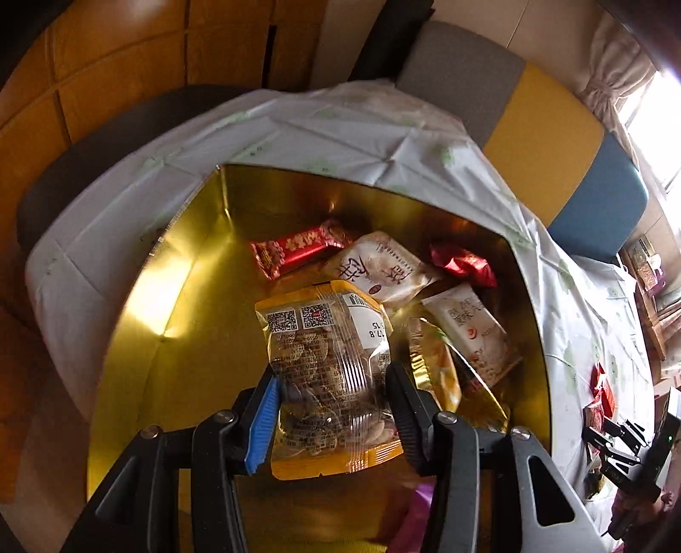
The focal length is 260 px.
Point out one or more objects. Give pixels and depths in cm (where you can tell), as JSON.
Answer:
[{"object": "gold packet", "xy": [434, 366], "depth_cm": 13.7}, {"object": "long red bar", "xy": [298, 249], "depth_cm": 19.1}, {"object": "small red sweet", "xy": [464, 264], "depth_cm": 19.9}, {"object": "clear yellow-edged snack bag", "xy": [328, 374]}]

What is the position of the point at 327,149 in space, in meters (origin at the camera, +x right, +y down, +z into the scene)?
(-0.008, -0.190, 0.298)

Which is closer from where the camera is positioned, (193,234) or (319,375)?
(319,375)

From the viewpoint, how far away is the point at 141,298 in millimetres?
123

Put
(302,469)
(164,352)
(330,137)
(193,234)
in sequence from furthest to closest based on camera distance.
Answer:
(330,137) → (193,234) → (164,352) → (302,469)

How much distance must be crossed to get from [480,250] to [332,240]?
14.4 cm

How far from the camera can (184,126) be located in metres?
0.295

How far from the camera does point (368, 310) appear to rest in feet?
0.411

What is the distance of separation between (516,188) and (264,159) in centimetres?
87.1

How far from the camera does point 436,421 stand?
7.3 cm

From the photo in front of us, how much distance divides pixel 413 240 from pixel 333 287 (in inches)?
5.17

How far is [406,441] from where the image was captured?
0.078m

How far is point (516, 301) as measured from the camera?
18.7cm

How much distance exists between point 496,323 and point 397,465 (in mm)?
127

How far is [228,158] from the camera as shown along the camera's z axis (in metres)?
0.261

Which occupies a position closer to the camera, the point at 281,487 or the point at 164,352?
the point at 281,487

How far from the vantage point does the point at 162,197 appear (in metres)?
0.216

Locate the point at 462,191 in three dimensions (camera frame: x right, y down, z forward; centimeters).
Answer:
(17.9, -14.8, 31.5)
